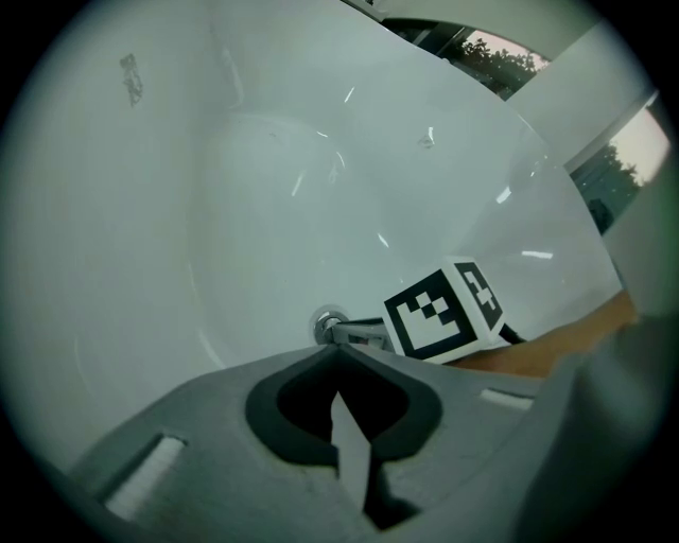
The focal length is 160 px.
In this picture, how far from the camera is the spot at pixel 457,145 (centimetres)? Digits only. 25.1
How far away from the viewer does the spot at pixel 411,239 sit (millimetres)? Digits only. 351
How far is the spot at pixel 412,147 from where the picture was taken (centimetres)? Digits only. 32.6
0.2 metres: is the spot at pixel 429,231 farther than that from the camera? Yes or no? Yes.
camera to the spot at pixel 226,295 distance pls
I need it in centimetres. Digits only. 22.2
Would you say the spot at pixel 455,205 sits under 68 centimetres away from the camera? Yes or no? Yes.
